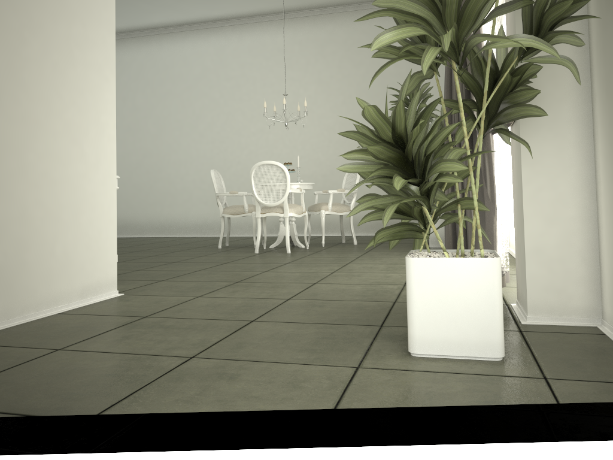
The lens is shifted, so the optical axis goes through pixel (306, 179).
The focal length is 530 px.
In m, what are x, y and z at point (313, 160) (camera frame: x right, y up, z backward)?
(0.13, 0.35, -9.29)

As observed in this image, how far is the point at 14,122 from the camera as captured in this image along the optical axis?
8.65ft

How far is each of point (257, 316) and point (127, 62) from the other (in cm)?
891

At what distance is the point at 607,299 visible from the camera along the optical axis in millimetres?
2204

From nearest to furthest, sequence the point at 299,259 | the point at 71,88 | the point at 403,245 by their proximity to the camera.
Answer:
the point at 71,88 → the point at 299,259 → the point at 403,245

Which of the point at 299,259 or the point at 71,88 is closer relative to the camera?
the point at 71,88

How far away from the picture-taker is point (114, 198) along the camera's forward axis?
3.39m

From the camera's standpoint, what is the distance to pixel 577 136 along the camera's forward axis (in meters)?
2.35

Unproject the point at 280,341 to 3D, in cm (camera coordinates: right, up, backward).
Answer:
(-11, -65, -214)

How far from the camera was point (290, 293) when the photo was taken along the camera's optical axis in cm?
331

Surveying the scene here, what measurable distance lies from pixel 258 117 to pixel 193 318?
722 cm

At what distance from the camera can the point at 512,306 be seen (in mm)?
2727

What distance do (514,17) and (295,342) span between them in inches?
69.5

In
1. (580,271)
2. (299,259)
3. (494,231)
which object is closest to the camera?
(580,271)

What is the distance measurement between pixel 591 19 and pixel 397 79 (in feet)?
22.1

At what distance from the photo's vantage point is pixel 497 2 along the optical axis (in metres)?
2.11

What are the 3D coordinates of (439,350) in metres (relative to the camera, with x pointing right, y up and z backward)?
(0.47, -0.60, -1.86)

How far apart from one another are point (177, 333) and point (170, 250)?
4.65 metres

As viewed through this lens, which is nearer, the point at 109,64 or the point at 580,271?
the point at 580,271

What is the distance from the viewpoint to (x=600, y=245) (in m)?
2.27

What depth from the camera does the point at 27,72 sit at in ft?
8.97

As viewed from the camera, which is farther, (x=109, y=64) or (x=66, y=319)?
(x=109, y=64)

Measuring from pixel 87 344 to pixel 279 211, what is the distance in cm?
399
